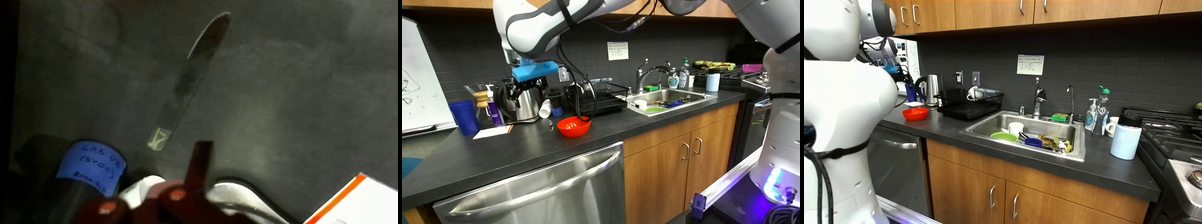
Prompt: What's the distance from my viewpoint to the spot at (x=266, y=219)? Report lengths in inches.
Response: I'd say 15 inches.

Prompt: Say whether the spot at (x=226, y=177) sits closer to the lens than the spot at (x=332, y=128) does. Reply YES or NO.
Response: NO

Prompt: If I drew a straight line from the spot at (x=383, y=129) to the spot at (x=266, y=219), how long would it be? Report lengths in inches.
Response: About 6 inches apart.

Prompt: How far does the camera sit from the spot at (x=316, y=198)? Report lengths in inches.
Response: I'd estimate 15 inches.

Prompt: What's the straight distance from the spot at (x=18, y=13) over to the spot at (x=332, y=128)? Report lengths in inches.
Response: 11 inches

